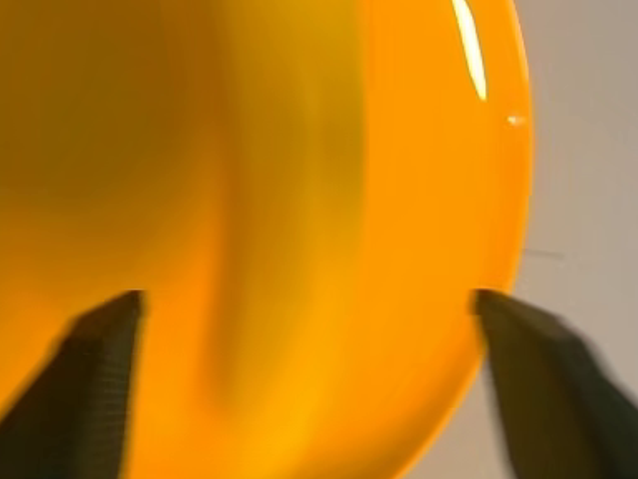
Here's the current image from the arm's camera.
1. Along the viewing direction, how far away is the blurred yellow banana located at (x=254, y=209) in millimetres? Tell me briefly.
The depth is 171 mm.
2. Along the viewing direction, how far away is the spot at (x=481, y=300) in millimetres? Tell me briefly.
The depth is 126 mm.
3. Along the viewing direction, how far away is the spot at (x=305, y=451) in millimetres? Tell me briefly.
The depth is 187 mm.
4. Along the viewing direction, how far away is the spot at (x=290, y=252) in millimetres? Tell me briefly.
The depth is 178 mm.
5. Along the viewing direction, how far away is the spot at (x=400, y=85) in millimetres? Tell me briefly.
The depth is 198 mm.
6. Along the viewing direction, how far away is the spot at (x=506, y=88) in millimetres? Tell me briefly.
The depth is 219 mm.
